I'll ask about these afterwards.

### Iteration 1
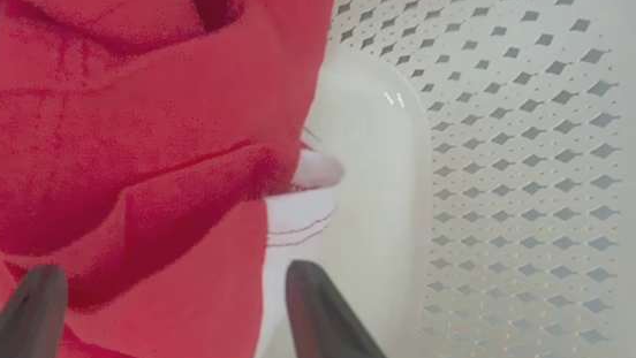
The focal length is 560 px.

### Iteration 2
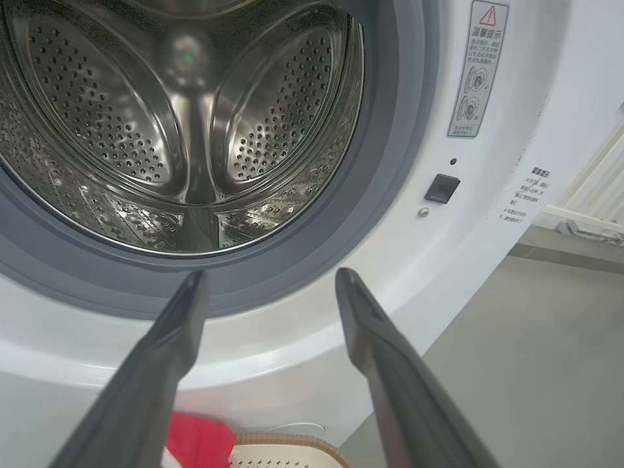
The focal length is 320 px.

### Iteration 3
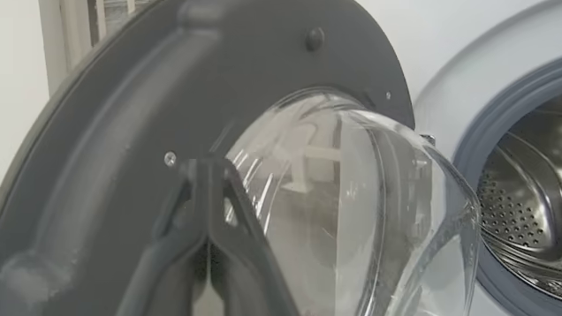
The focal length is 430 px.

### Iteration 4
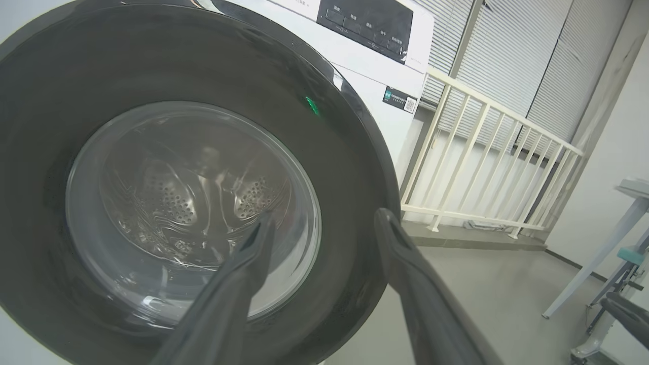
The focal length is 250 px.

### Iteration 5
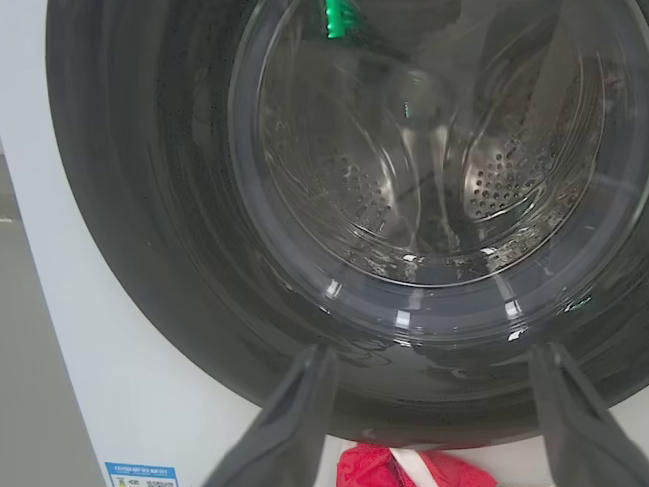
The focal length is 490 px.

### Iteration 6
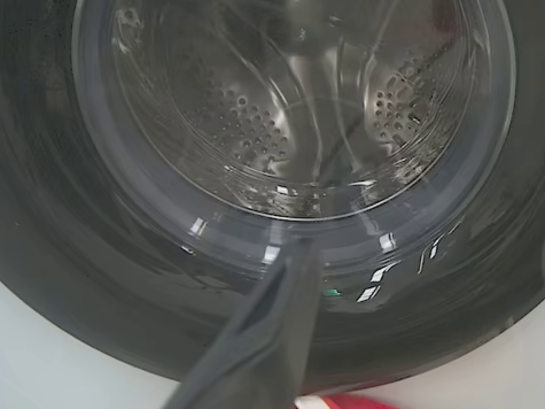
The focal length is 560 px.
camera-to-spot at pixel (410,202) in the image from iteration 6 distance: 47.9cm
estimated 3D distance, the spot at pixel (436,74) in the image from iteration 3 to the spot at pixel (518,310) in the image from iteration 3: 30.4cm
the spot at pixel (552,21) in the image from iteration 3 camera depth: 48.4cm
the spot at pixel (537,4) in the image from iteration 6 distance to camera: 34.9cm
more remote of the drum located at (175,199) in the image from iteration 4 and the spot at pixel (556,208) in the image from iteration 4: The spot at pixel (556,208) in the image from iteration 4
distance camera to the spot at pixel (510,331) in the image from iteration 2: 109.0cm
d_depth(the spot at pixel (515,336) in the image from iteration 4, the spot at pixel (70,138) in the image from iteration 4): 82.7cm
